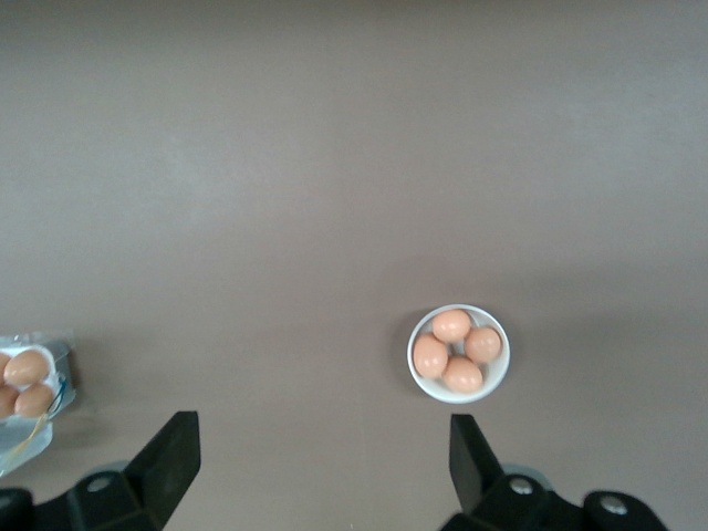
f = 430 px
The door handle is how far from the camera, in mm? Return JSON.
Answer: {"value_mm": null}
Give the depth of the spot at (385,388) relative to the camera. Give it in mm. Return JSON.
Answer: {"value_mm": 563}
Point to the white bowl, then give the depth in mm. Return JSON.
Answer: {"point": [495, 379], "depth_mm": 506}
